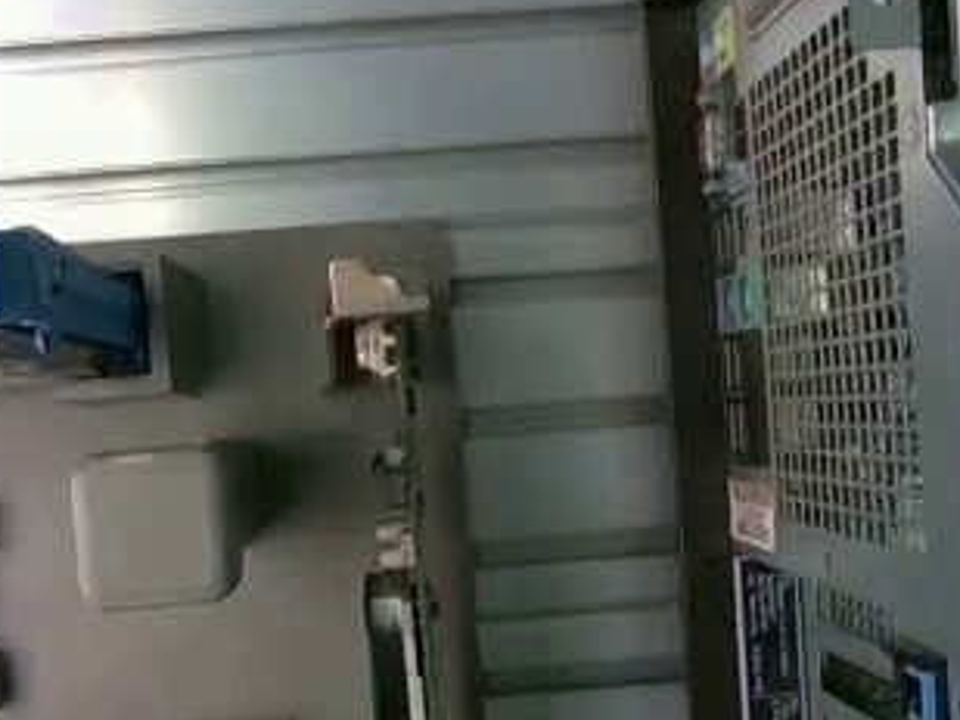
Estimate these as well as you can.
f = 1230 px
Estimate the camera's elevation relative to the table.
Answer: 36.9 centimeters
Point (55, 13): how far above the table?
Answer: 0.0 centimeters
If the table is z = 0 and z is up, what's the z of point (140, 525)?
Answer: 14.5 centimeters
